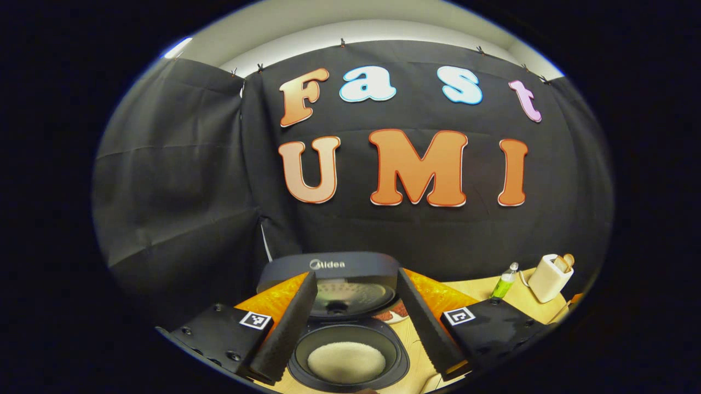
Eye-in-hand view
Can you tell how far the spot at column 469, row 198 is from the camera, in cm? The camera is 52.2 cm from the spot at column 469, row 198.
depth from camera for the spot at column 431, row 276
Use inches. It's roughly 24.5 in from the lens.
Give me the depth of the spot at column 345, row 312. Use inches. Roughly 10.9 in from the viewpoint.
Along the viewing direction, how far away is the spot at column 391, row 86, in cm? It's 52.5 cm away.
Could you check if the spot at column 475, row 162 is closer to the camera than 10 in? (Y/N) N.
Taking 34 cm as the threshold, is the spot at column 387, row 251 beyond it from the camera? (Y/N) Y.
